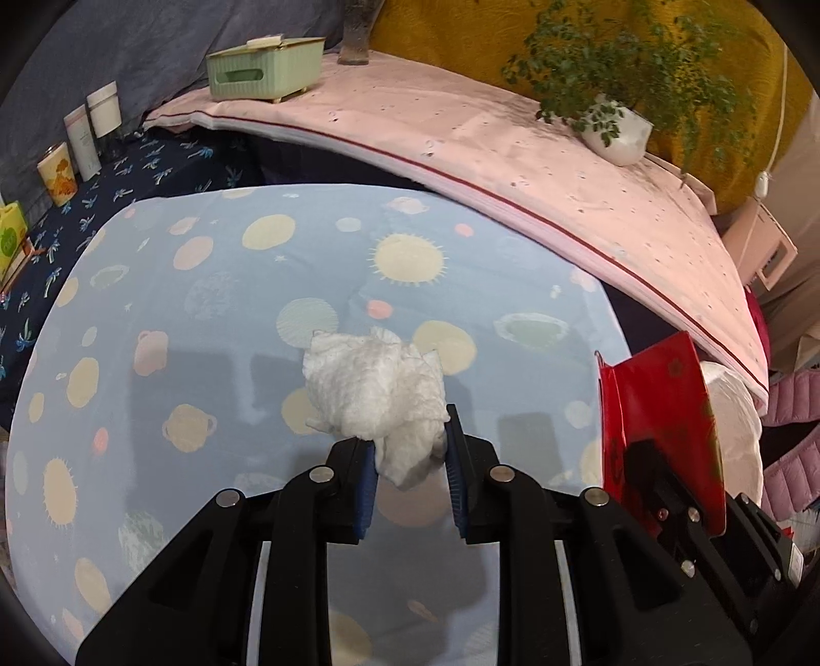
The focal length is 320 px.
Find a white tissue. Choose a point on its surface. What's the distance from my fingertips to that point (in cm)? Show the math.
Where the fingertips would meet: pixel (410, 414), depth ≈ 13.1 cm
White tissue: pixel (371, 387), depth ≈ 10.1 cm
Ahead = object depth - fingertip depth = 10.1 - 13.1 = -3.0 cm
Right of the fingertips ≈ -1.2 cm
Down from the fingertips ≈ -1.7 cm
Total distance = sqrt(ahead^2 + right^2 + down^2) = sqrt((-3.0)^2 + (-1.2)^2 + (-1.7)^2) = 3.7 cm
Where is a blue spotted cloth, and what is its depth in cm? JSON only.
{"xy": [166, 155], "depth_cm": 40.5}
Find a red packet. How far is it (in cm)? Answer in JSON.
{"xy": [653, 396], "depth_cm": 10.2}
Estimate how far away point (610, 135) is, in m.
0.446
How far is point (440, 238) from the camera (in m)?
0.297
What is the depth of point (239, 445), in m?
0.169
